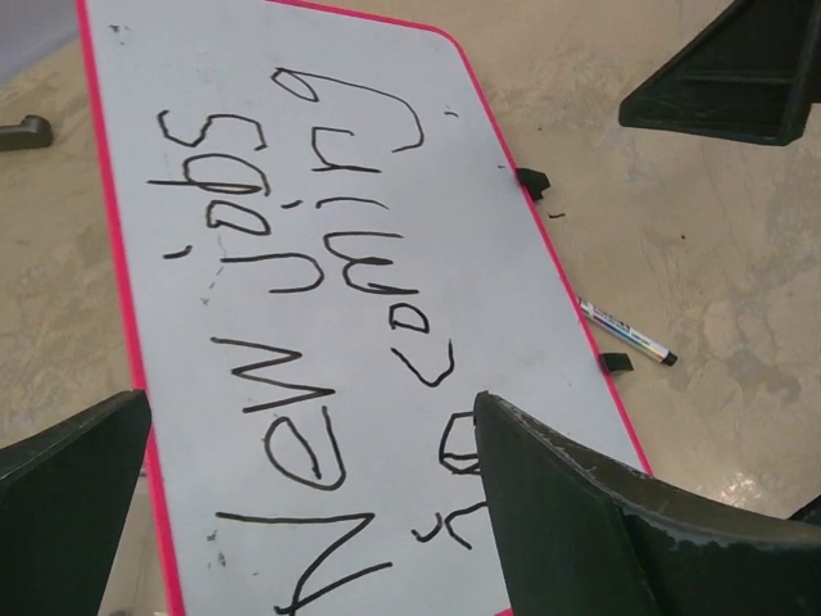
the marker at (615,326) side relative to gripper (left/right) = Right
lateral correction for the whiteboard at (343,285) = Right by 1.1 cm
